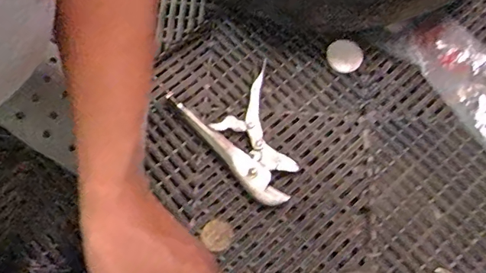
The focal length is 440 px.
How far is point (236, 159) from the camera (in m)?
0.505
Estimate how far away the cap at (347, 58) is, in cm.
56.2
